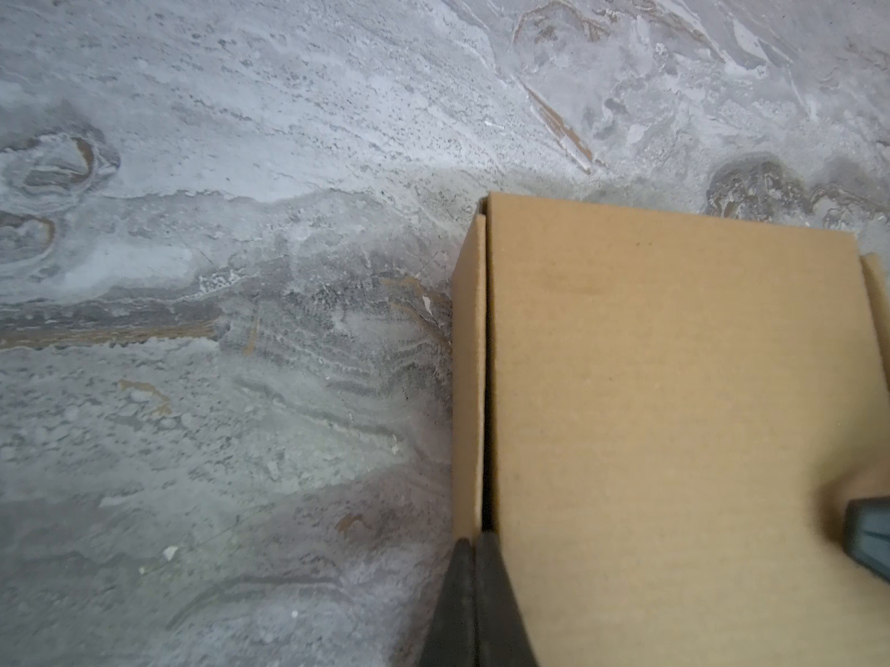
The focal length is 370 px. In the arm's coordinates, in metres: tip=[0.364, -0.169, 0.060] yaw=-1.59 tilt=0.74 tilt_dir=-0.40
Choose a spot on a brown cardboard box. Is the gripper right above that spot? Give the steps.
Brown cardboard box: pixel (680, 378)
Where the gripper would land: (428, 518)
Offset right in the picture ~ 0.063 m
Offset up in the picture ~ 0.043 m
Picture right, in the arm's axes = (cos(yaw), sin(yaw)) = (cos(-1.59), sin(-1.59)) = (-0.019, -1.000)
Picture up, in the arm's axes = (-sin(yaw), cos(yaw)) = (1.000, -0.019)
Move = offset right * picture right + offset up * picture up = 0.063 * (-0.019, -1.000) + 0.043 * (1.000, -0.019) = (0.042, -0.064) m
Target = tip + move = (0.364, -0.169) + (0.042, -0.064) = (0.406, -0.233) m
Distance to move = sqrt(0.042**2 + (-0.064)**2) = 0.077 m
Lined up (within 0.02 m)? 0.077 >= 0.02, so no
